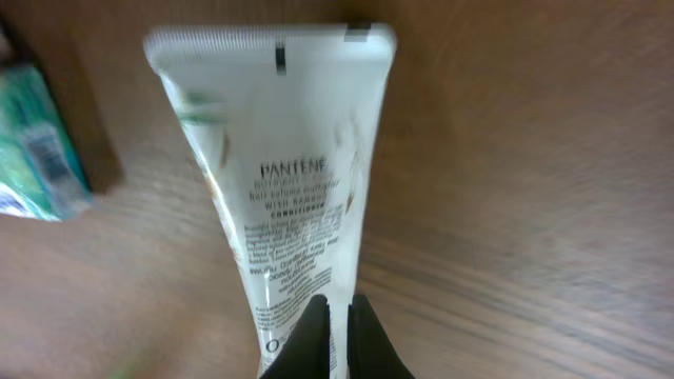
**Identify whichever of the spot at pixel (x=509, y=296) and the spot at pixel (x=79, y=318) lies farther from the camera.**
The spot at pixel (x=79, y=318) lies farther out.

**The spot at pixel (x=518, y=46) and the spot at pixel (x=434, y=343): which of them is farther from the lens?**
The spot at pixel (x=434, y=343), by depth.

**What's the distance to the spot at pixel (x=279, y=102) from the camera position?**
The spot at pixel (x=279, y=102) sits about 3.8 in away.

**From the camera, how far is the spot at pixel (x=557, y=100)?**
Estimated at 4.4 in.

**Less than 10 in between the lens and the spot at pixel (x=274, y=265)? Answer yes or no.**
yes

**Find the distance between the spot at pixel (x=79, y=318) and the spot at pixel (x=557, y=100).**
Approximately 13.5 in.

